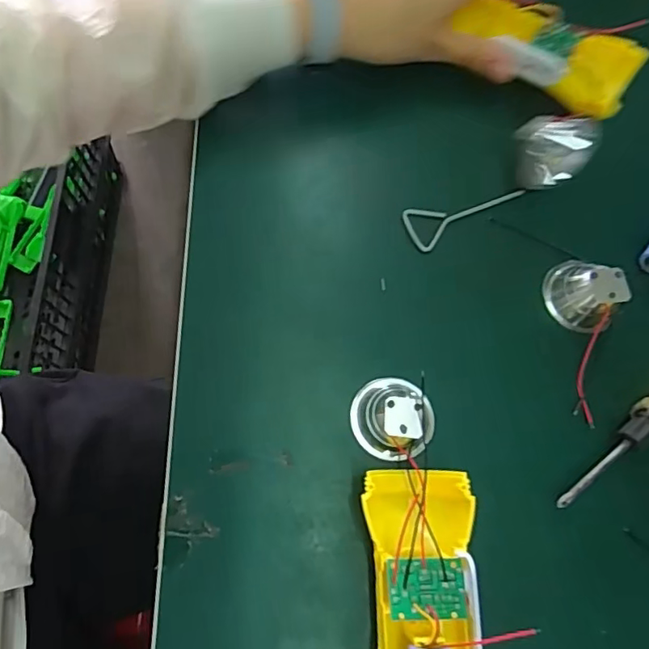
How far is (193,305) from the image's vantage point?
0.296 meters

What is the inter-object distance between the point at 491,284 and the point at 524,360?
0.157ft

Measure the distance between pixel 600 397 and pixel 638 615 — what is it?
0.108 meters

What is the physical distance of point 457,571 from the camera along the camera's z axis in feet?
0.828

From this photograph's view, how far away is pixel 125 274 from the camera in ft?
3.506

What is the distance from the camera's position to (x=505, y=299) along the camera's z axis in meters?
0.326

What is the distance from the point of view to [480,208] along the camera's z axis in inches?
13.45

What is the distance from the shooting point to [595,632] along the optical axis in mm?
279

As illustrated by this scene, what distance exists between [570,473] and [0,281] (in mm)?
895

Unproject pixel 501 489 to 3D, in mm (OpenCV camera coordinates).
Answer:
(90, 87, 291)

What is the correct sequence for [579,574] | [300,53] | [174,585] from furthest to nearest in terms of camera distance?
[300,53]
[579,574]
[174,585]

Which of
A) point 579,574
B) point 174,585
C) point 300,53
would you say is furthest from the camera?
point 300,53

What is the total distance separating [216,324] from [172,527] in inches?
4.38

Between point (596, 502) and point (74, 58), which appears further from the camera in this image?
point (596, 502)

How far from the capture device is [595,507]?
29.4 cm

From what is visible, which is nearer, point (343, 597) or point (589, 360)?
point (343, 597)

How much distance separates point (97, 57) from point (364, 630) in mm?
324

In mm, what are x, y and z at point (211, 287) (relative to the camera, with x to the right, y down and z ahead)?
(-68, -21, 301)

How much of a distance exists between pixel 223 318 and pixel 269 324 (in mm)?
27

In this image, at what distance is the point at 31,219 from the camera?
0.892m

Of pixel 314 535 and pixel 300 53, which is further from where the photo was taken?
pixel 300 53

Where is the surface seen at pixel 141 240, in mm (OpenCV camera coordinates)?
(-401, -182, 1101)

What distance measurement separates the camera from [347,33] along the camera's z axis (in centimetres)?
31.0
